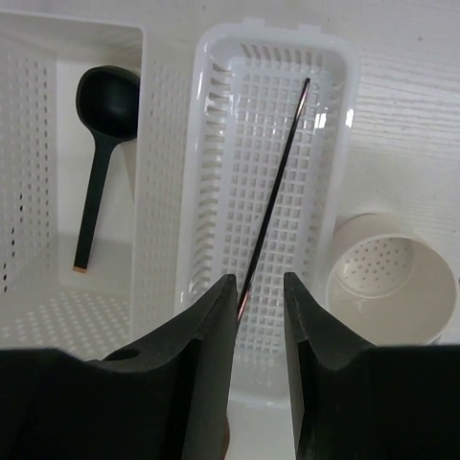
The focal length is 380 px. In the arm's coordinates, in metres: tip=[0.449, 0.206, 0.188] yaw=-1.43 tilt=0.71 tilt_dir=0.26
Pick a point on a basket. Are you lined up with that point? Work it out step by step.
Basket: at (253, 66)
Spot straight below the gripper: (288, 223)
Gap right in the picture: about -0.023 m
Gap up in the picture: about 0.117 m
Picture right, in the arm's axes = (cos(yaw), sin(yaw)) = (cos(-1.43), sin(-1.43)) = (0.140, -0.990)
Picture up, in the arm's axes = (-sin(yaw), cos(yaw)) = (0.990, 0.140)
Move = gap right * picture right + gap up * picture up = -0.023 * (0.140, -0.990) + 0.117 * (0.990, 0.140) = (0.113, 0.039) m
Goal = tip + move = (0.449, 0.206) + (0.113, 0.039) = (0.562, 0.245) m
Distance to move = sqrt(0.113^2 + 0.039^2) = 0.120 m
Lined up (within 0.02 m)? 0.120 >= 0.02, so no
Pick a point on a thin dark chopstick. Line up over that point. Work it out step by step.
Thin dark chopstick: at (244, 296)
Spot straight below the gripper: (288, 223)
Gap right in the picture: about -0.036 m
Gap up in the picture: about -0.061 m
Picture right, in the arm's axes = (cos(yaw), sin(yaw)) = (cos(-1.43), sin(-1.43)) = (0.140, -0.990)
Picture up, in the arm's axes = (-sin(yaw), cos(yaw)) = (0.990, 0.140)
Move = gap right * picture right + gap up * picture up = -0.036 * (0.140, -0.990) + (-0.061) * (0.990, 0.140) = (-0.065, 0.027) m
Goal = tip + move = (0.449, 0.206) + (-0.065, 0.027) = (0.384, 0.233) m
Distance to move = sqrt((-0.065)^2 + 0.027^2) = 0.070 m
Lined up to begin with (within 0.02 m)? 0.070 >= 0.02, so no
